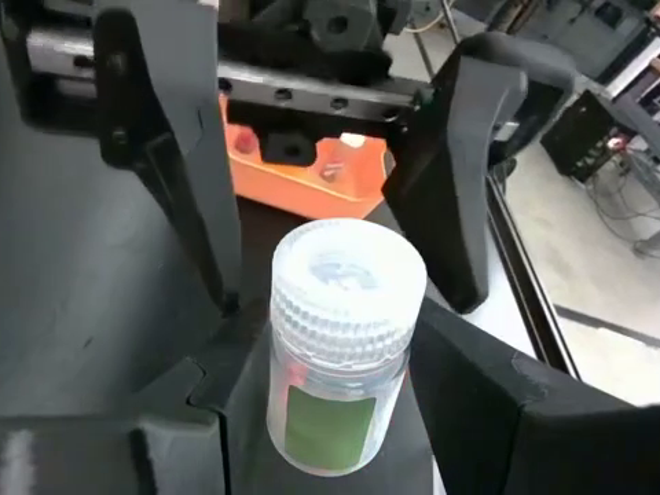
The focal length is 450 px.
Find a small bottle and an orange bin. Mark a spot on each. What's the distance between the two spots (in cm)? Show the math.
Small bottle: pixel (348, 266), depth ≈ 8.4 cm
Orange bin: pixel (351, 172), depth ≈ 49.1 cm
Offset across the image ≈ 9.3 cm
Depth offset = 49.1 - 8.4 = 40.7 cm
Total distance = √(offset across the image² + depth offset²) = √(9.3² + 40.7²) = 41.7 cm
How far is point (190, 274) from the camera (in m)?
0.347
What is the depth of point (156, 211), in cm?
37.3
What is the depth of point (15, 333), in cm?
26.7
